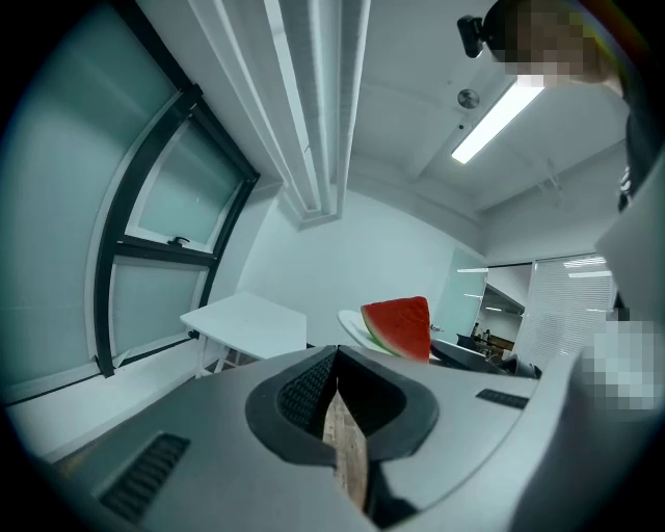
wedge (x, y) ... column 399, row 326
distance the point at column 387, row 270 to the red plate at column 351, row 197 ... Red plate not visible.
